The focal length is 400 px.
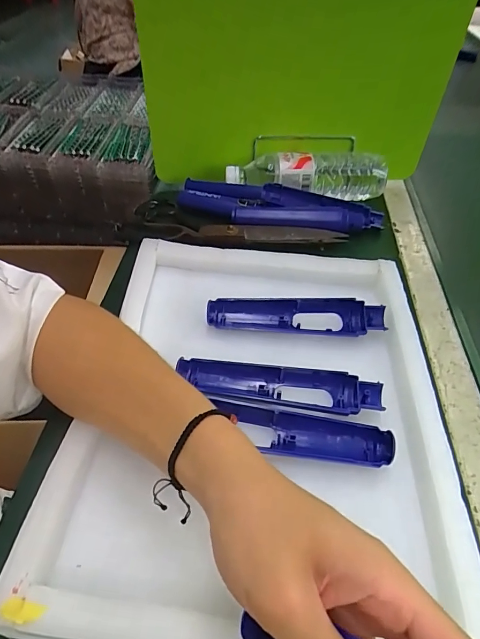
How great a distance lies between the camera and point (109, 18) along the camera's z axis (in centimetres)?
133.6

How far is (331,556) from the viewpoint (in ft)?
0.58

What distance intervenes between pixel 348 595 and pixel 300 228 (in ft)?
1.42

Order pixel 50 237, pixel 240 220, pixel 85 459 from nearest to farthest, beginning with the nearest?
pixel 85 459 → pixel 240 220 → pixel 50 237

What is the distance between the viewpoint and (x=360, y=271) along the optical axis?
43.9 cm

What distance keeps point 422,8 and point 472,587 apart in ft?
1.42

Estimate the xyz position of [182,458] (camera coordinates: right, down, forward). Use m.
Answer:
(-0.032, 0.078, 0.227)

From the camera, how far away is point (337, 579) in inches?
6.86

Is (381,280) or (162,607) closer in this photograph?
(162,607)

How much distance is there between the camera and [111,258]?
90.9 centimetres

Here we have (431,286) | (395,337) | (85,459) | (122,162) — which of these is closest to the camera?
(85,459)

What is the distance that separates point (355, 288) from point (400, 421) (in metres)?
0.16

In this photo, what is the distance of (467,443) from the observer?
35.2cm

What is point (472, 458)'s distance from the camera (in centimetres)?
34.3

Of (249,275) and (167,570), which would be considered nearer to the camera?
(167,570)

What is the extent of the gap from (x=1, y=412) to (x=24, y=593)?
0.451ft

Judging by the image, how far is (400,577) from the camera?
17.3 cm

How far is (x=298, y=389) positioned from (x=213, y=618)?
0.18m

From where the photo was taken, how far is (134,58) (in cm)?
131.2

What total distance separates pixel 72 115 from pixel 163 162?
0.62 meters

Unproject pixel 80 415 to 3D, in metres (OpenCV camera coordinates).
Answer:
(-0.118, 0.071, 0.300)

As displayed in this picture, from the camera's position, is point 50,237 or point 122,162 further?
point 50,237

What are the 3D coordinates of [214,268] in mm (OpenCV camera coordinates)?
(-29, -58, 457)
